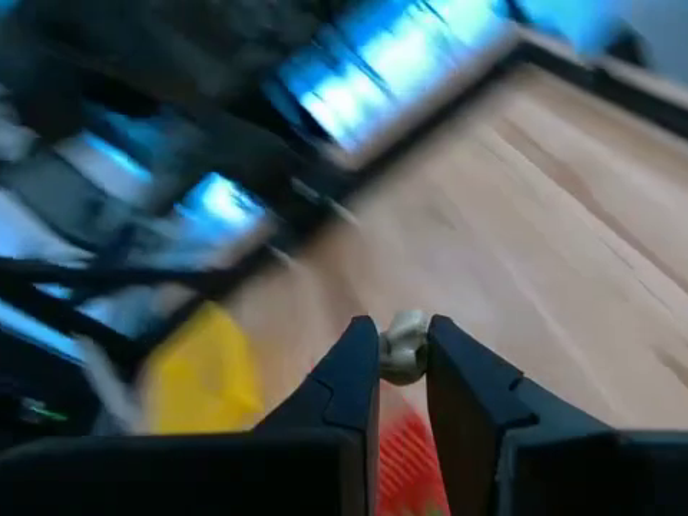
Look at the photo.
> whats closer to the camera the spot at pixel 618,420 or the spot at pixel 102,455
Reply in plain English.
The spot at pixel 102,455 is closer to the camera.
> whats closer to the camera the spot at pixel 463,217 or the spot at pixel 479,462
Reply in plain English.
The spot at pixel 479,462 is closer to the camera.
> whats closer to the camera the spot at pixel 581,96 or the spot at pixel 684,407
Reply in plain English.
The spot at pixel 684,407 is closer to the camera.
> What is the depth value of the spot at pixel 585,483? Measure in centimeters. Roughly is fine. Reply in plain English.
Somewhere near 4 cm.
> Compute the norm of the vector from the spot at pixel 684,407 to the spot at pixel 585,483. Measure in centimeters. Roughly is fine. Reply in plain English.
Straight line: 30 cm.
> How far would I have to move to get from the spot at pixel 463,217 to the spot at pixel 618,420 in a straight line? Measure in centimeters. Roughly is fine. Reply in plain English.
I'd say 25 cm.
